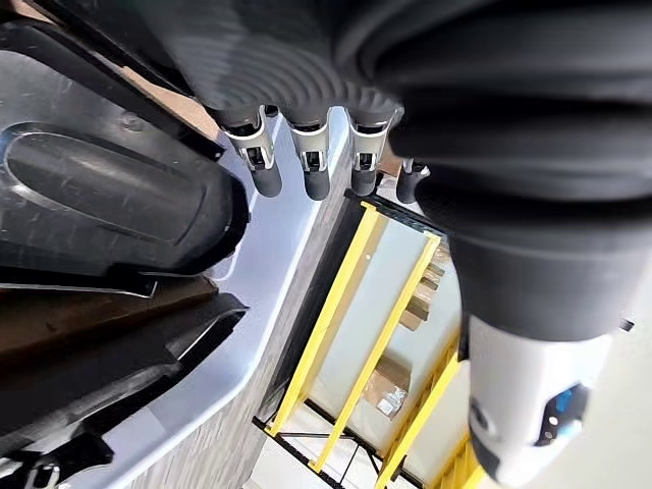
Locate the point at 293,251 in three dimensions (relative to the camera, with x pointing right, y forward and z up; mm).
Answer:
(-46, 368, 13)

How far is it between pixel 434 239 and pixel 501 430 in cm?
109.0

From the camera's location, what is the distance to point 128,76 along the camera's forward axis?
208mm

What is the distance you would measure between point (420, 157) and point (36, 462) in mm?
277

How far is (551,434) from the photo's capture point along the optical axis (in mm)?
68

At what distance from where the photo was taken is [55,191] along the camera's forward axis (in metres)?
0.21

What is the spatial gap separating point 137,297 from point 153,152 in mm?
118

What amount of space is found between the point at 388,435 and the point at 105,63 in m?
1.55

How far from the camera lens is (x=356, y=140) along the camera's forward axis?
148 mm

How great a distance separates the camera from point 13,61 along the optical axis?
0.555 feet

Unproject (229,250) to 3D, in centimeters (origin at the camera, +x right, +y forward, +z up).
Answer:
(-11.8, 36.1, 1.4)

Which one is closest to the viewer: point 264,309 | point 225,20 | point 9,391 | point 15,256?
point 225,20

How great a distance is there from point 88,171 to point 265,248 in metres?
0.18

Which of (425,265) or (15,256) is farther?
(425,265)

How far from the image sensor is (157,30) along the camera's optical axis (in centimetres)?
7.2

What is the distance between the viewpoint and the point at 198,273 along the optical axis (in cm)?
32.7

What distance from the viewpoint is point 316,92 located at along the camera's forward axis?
0.09 metres

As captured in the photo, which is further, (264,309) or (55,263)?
(264,309)

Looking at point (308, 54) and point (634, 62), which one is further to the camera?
point (308, 54)

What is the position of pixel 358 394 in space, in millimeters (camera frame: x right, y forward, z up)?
(97, 1243, -516)

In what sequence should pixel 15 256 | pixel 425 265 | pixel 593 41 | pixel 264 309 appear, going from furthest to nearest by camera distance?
1. pixel 425 265
2. pixel 264 309
3. pixel 15 256
4. pixel 593 41

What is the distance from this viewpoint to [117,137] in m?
0.23

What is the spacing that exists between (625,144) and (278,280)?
351mm
